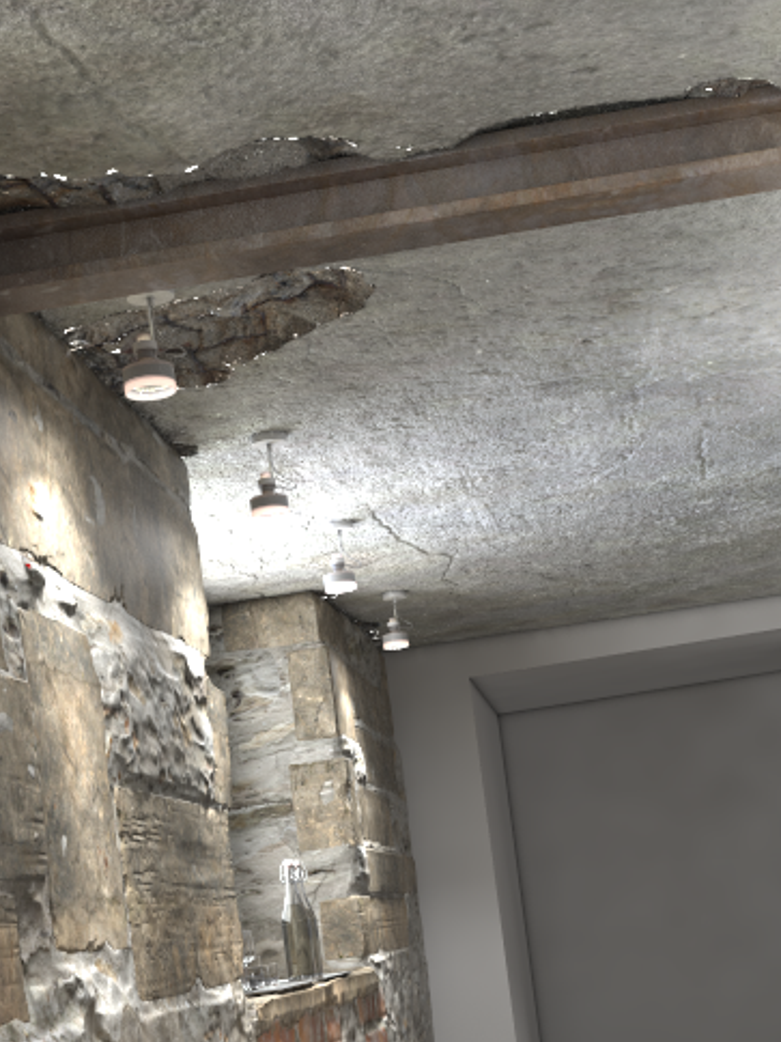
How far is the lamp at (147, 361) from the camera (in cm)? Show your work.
Edge pixels: (145, 293), (150, 401)
Physical size ~ 15.8 cm
Size in pixels = sqrt((150 - 145)**2 + (401 - 293)**2) = 108 px
Focal length ~ 1910 px
Distance = focal length * physical size / size in pixels = 1910 * 15.8 / 108 = 279.4 cm
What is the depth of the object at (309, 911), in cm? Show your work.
Edge pixels: (296, 861), (319, 975)
Physical size ~ 29.2 cm
Size in pixels = sqrt((319 - 296)**2 + (975 - 861)**2) = 116 px
Distance = focal length * physical size / size in pixels = 1910 * 29.2 / 116 = 480.8 cm
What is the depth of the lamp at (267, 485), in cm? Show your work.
Edge pixels: (270, 428), (269, 517)
Physical size ~ 17.2 cm
Size in pixels = sqrt((270 - 269)**2 + (517 - 428)**2) = 89 px
Distance = focal length * physical size / size in pixels = 1910 * 17.2 / 89 = 369.1 cm
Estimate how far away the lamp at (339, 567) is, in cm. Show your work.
Edge pixels: (343, 517), (340, 596)
Physical size ~ 18.8 cm
Size in pixels = sqrt((343 - 340)**2 + (596 - 517)**2) = 79 px
Distance = focal length * physical size / size in pixels = 1910 * 18.8 / 79 = 454.5 cm
